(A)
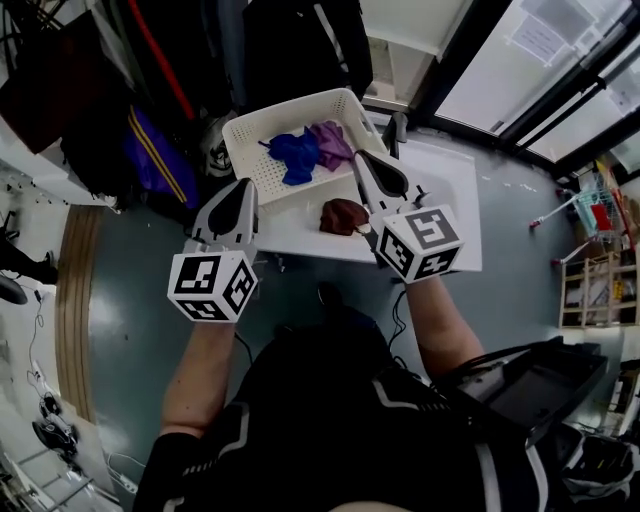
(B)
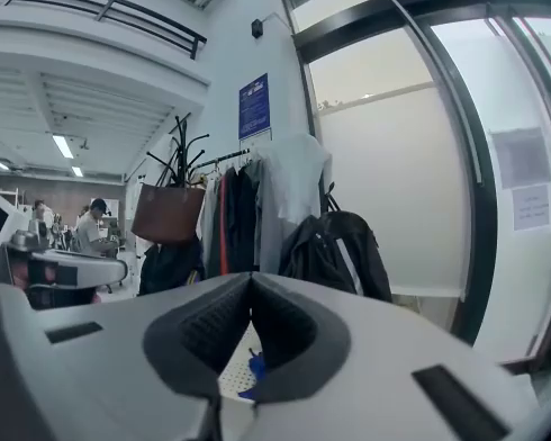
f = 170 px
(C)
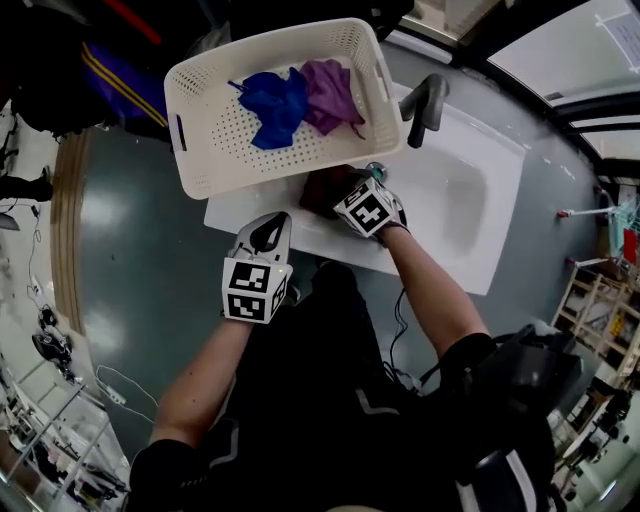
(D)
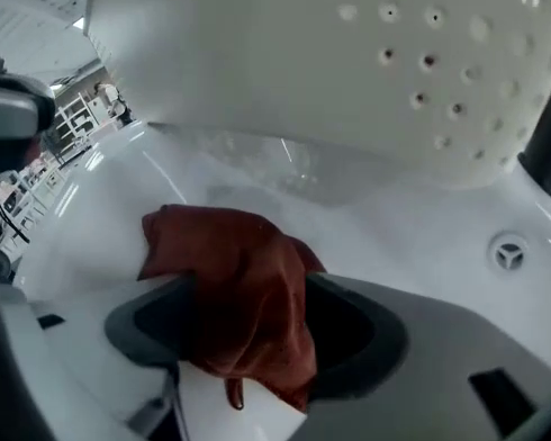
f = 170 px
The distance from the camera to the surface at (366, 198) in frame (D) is 6.1 in.
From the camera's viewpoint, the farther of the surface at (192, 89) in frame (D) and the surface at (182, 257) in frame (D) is the surface at (182, 257) in frame (D).
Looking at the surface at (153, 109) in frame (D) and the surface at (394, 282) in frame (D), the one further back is the surface at (394, 282) in frame (D).
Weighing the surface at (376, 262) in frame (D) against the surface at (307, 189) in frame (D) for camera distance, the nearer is the surface at (376, 262) in frame (D).
